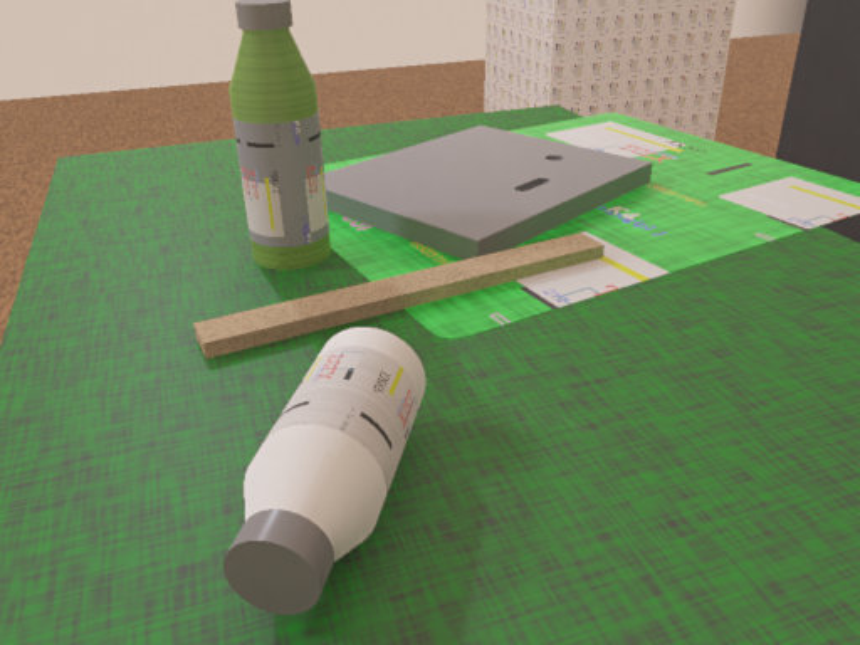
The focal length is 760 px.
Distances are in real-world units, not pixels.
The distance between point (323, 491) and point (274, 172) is 252 mm.
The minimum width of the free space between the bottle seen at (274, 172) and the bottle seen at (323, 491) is 156 mm.
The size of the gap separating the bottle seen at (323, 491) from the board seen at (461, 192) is 166 mm.
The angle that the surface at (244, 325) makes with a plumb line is 88 degrees.
